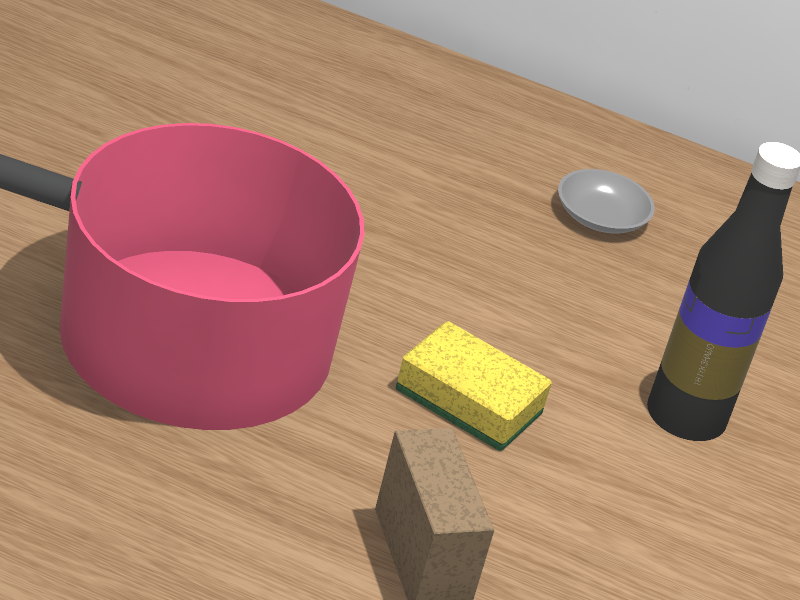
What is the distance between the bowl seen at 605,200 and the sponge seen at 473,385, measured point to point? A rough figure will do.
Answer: ~32 centimetres
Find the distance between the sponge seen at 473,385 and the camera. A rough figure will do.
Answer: 150 centimetres from the camera.
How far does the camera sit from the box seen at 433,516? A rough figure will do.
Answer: 133 centimetres.
